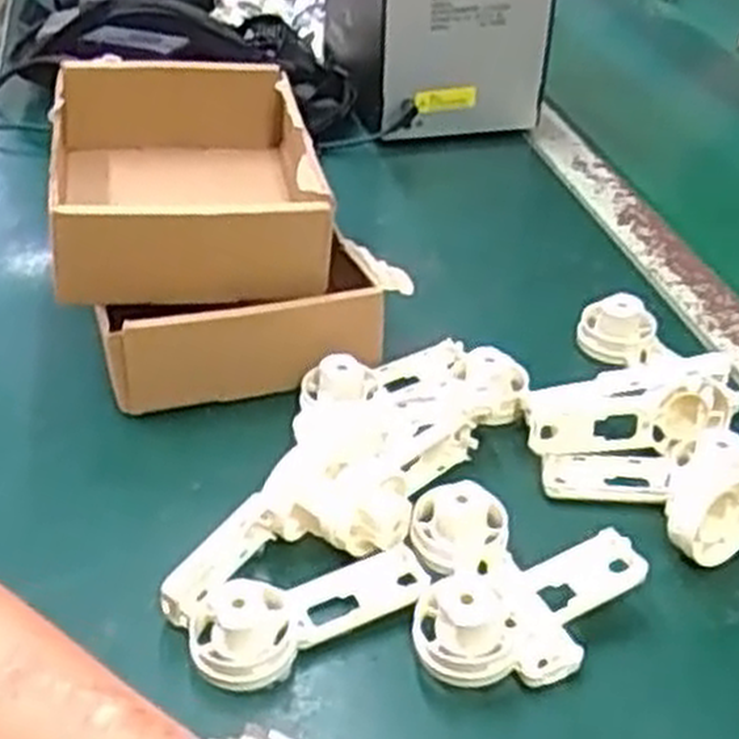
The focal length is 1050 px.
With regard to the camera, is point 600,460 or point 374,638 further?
point 600,460

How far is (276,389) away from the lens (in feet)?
1.697

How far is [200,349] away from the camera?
49.3 centimetres

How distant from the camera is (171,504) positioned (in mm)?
474

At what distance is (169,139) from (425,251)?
17.2 centimetres

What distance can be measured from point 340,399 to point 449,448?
0.183ft

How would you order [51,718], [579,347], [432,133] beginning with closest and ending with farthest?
1. [51,718]
2. [579,347]
3. [432,133]

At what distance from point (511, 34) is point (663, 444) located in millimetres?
368

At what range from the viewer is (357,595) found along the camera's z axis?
417mm

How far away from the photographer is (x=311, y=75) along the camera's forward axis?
827 mm

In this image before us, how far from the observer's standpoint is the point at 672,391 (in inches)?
19.16

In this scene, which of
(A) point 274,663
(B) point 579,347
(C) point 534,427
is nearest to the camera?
(A) point 274,663

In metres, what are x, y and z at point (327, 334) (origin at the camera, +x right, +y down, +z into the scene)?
(-0.020, -0.017, 0.506)

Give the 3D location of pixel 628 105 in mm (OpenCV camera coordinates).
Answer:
(304, -311, 1236)

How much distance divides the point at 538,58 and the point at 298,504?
45.4 centimetres

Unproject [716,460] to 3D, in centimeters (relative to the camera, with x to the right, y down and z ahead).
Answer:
(15.0, 3.9, 46.5)

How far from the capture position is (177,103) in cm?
59.9

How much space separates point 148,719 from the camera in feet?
0.993

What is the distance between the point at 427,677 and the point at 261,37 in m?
0.550

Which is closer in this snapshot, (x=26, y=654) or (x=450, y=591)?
(x=26, y=654)

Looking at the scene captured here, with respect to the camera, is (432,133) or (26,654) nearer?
(26,654)

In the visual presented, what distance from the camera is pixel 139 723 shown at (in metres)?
0.299

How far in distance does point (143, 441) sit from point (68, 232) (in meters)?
0.105
